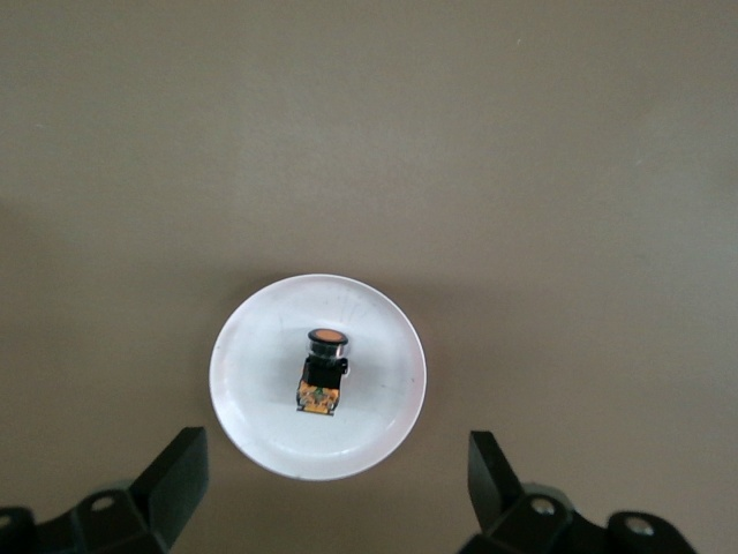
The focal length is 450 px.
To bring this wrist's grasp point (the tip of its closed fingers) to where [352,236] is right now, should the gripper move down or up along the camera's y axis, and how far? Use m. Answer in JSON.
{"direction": "up", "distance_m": 0.097}

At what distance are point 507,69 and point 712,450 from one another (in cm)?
42.2

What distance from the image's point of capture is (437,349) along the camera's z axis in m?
0.410

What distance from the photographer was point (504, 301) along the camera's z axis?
0.408 meters

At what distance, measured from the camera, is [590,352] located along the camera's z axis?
16.56 inches

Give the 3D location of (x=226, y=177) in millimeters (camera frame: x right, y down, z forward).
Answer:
(-123, -86, 376)

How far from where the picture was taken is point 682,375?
430 mm

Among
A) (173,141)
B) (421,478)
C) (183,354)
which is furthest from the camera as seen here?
(421,478)

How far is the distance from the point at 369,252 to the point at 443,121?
0.129 m

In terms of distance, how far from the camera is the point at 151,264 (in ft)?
1.252

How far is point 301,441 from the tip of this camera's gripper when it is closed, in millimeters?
266

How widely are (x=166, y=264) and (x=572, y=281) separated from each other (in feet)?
1.191

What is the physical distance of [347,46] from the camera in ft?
1.212

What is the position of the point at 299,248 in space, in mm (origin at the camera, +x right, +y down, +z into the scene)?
(-63, -27, 389)

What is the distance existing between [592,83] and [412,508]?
42.4 centimetres

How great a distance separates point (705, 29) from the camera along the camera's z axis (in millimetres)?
388

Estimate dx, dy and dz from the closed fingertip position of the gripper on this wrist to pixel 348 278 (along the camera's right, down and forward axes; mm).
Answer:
(-9, -60, 214)

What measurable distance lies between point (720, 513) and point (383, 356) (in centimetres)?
38.8

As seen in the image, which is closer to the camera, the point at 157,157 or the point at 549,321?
the point at 157,157

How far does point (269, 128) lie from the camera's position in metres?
0.374

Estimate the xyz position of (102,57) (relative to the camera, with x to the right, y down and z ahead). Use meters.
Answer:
(-0.218, -0.179, 0.357)

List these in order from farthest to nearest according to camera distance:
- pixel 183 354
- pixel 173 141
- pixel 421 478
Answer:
pixel 421 478, pixel 183 354, pixel 173 141

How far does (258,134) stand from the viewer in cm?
37.4

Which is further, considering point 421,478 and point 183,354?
point 421,478

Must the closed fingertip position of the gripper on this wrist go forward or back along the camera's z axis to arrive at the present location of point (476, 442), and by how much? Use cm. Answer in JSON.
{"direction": "back", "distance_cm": 2.5}

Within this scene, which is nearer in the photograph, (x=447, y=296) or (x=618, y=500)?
(x=447, y=296)

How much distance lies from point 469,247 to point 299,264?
0.499 feet
